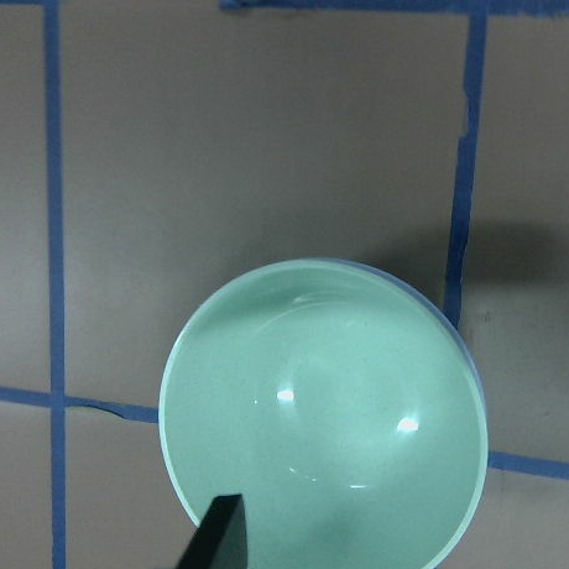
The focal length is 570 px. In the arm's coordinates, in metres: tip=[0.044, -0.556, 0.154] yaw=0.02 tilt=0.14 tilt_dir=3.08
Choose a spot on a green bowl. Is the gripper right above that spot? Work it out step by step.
Green bowl: pixel (320, 395)
Spot straight below the gripper: (434, 381)
Gap right in the image ~ -0.064 m
Gap up in the image ~ -0.013 m
Image right, in the arm's axes = (cos(yaw), sin(yaw)) = (cos(0.02), sin(0.02)) = (1.000, 0.020)
Image up, in the arm's axes = (-sin(yaw), cos(yaw)) = (-0.020, 1.000)
Move = gap right * image right + gap up * image up = -0.064 * (1.000, 0.020) + (-0.013) * (-0.020, 1.000) = (-0.064, -0.014) m
New position = tip + move = (0.044, -0.556) + (-0.064, -0.014) = (-0.020, -0.570) m
Distance to move = sqrt((-0.064)**2 + (-0.014)**2) = 0.066 m
Lined up (within 0.02 m)? 0.066 >= 0.02, so no
